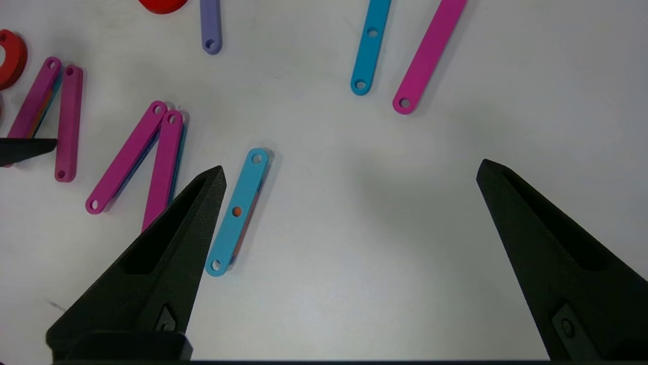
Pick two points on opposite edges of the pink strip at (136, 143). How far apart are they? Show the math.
Actual span ≈ 13.0 cm
Opposite edges: (90, 213), (164, 103)
Span in pixels = √((164 - 90)² + (213 - 103)²) = 133 px
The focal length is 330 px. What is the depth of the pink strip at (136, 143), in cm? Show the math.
Depth = focal length · actual span / span in pixels = 330 · 13.0 / 133 = 32.3 cm
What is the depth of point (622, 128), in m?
0.258
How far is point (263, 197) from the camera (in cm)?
30.2
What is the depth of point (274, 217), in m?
0.298
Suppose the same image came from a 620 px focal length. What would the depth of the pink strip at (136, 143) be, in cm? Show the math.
Depth = focal length · actual span / span in pixels = 620 · 13.0 / 133 = 60.6 cm
